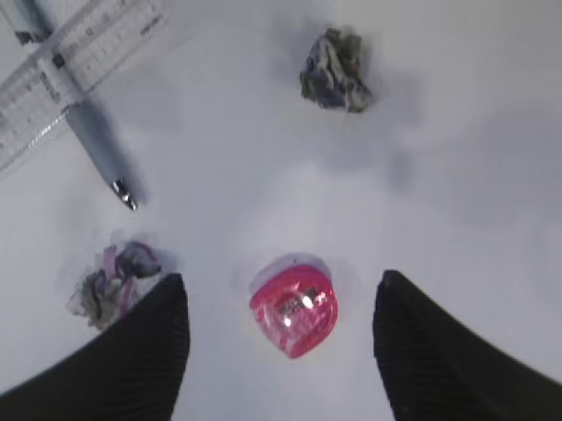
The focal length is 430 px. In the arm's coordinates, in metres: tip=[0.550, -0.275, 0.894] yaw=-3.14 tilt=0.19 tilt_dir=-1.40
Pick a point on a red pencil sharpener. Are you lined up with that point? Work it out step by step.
Red pencil sharpener: at (293, 306)
Where the gripper would land: (281, 198)
Offset right in the picture ≈ 0.007 m
Offset up in the picture ≈ -0.050 m
Picture right, in the arm's axes = (cos(yaw), sin(yaw)) = (cos(-3.14), sin(-3.14)) = (-1.000, -0.002)
Picture up, in the arm's axes = (-sin(yaw), cos(yaw)) = (0.002, -1.000)
Move = offset right · picture right + offset up · picture up = 0.007 · (-1.000, -0.002) + (-0.050) · (0.002, -1.000) = (-0.007, 0.050) m
Target = tip + move = (0.550, -0.275) + (-0.007, 0.050) = (0.543, -0.225) m
Length of the move = √((-0.007)² + 0.050²) = 0.050 m
Lined up (within 0.02 m)? 0.050 ≥ 0.02, so no
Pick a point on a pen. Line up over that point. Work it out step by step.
Pen: at (32, 28)
Where the gripper would land: (281, 198)
Offset right in the picture ≈ -0.115 m
Offset up in the picture ≈ 0.079 m
Picture right, in the arm's axes = (cos(yaw), sin(yaw)) = (cos(-3.14), sin(-3.14)) = (-1.000, -0.002)
Picture up, in the arm's axes = (-sin(yaw), cos(yaw)) = (0.002, -1.000)
Move = offset right · picture right + offset up · picture up = -0.115 · (-1.000, -0.002) + 0.079 · (0.002, -1.000) = (0.115, -0.079) m
Target = tip + move = (0.550, -0.275) + (0.115, -0.079) = (0.665, -0.354) m
Length of the move = √(0.115² + (-0.079)²) = 0.140 m
Already lined up (within 0.02 m)? 0.140 ≥ 0.02, so no
